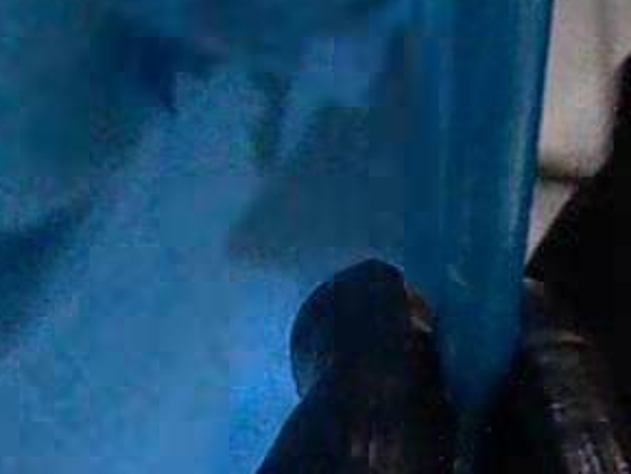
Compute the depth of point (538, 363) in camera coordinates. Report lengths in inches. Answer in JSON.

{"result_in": 2.9}

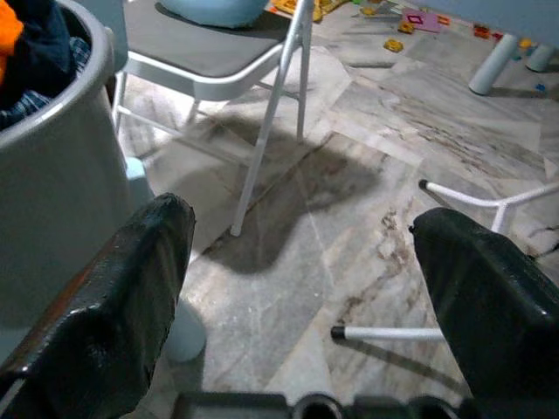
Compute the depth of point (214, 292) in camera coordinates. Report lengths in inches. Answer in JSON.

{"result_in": 32.5}

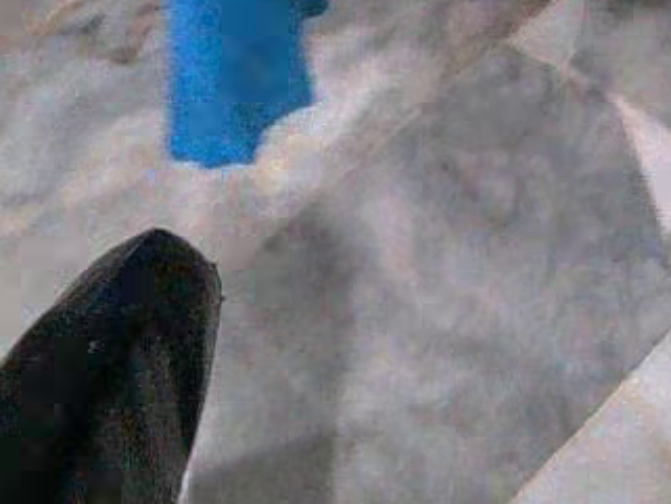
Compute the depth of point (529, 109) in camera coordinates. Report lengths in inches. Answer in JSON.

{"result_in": 31.3}

